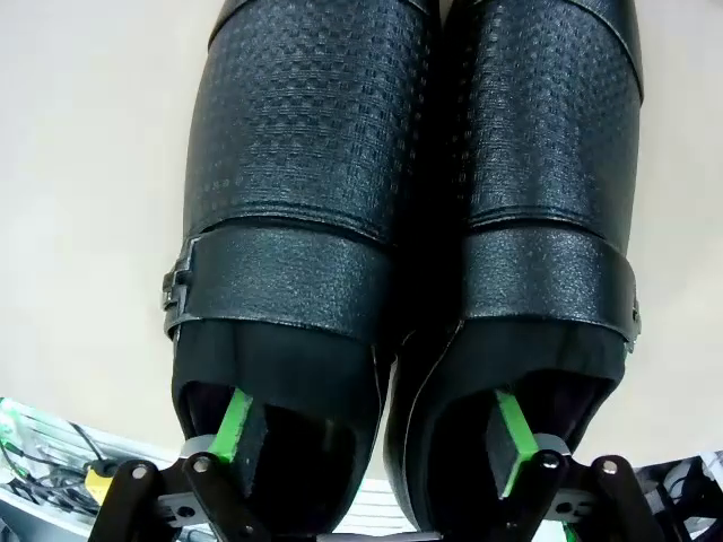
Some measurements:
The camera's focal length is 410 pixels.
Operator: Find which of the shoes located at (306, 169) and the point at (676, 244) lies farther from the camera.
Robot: the point at (676, 244)
